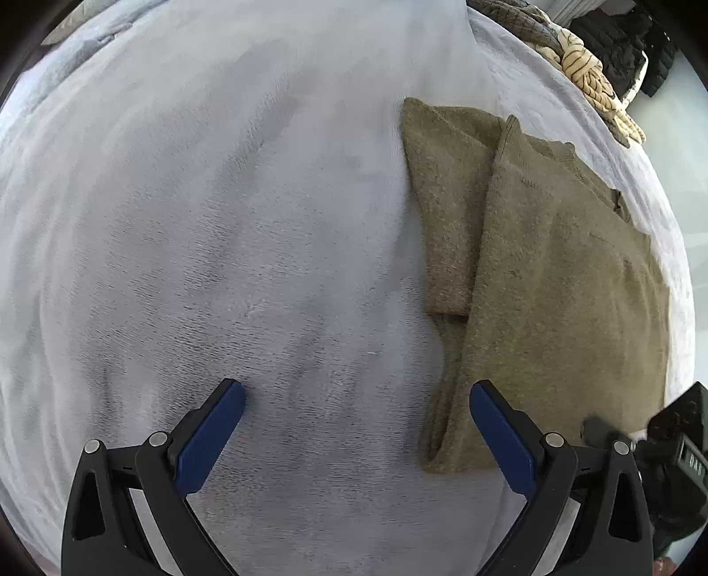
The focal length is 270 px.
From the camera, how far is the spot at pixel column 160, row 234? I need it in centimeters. 11.2
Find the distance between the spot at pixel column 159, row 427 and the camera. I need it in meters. 0.096
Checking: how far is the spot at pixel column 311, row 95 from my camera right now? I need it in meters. 0.150
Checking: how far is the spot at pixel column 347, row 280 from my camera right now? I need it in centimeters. 13.7
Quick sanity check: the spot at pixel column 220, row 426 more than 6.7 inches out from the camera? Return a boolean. false
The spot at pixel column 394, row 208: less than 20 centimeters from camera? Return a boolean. true
